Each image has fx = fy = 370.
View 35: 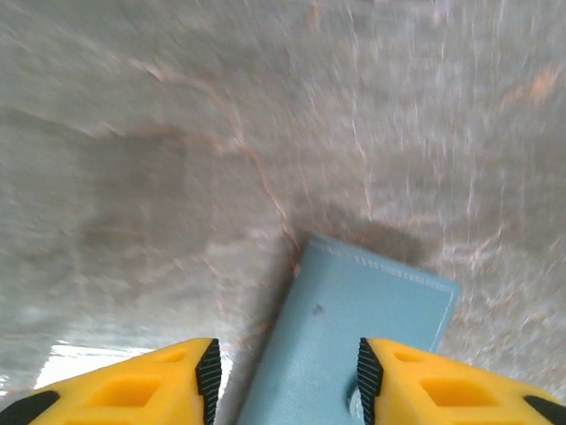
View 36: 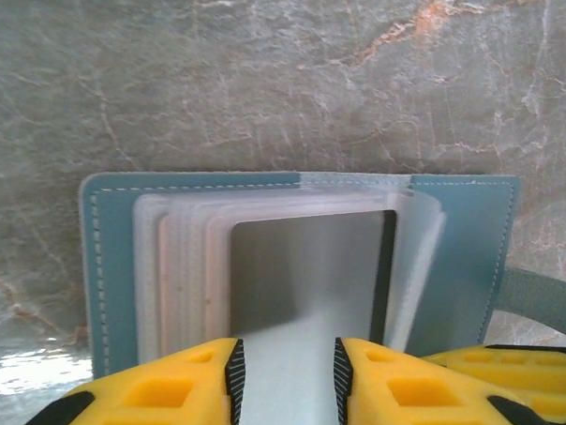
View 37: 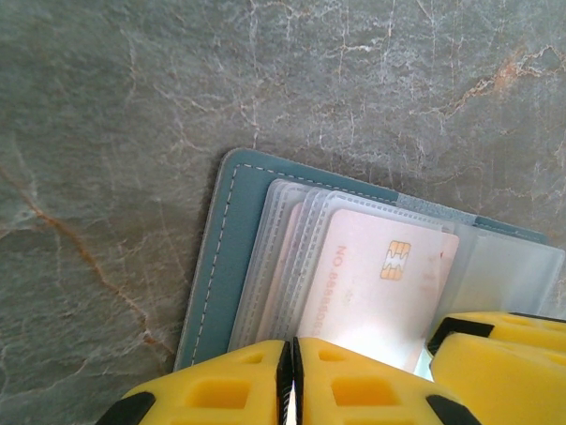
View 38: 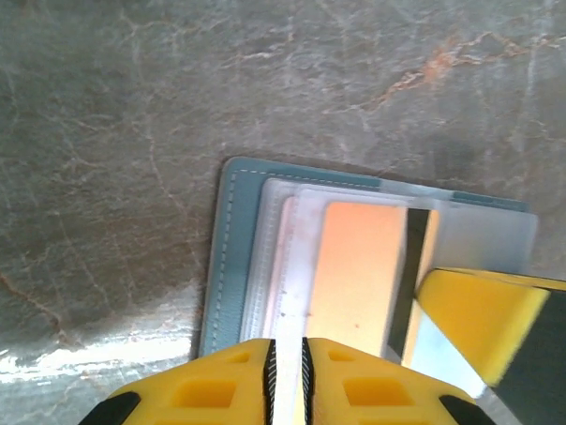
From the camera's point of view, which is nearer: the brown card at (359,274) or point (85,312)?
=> Point (85,312).
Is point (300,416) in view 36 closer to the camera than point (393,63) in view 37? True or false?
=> False.
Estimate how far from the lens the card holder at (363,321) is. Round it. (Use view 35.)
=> 14 centimetres.
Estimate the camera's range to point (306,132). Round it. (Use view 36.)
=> 11 centimetres.
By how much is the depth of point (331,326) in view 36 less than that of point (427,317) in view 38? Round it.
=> 2 centimetres.
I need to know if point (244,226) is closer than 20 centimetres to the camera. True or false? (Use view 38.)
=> True.
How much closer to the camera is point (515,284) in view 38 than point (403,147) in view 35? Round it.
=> 4 centimetres.
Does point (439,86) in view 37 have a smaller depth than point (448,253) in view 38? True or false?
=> True.
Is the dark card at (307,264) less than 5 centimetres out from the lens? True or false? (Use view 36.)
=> False.
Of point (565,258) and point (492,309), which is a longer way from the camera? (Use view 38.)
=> Point (565,258).
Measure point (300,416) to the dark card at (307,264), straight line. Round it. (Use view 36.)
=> 6 centimetres.
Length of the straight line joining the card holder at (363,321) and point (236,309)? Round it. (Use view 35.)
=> 5 centimetres.
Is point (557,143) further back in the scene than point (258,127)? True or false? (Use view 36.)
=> True.
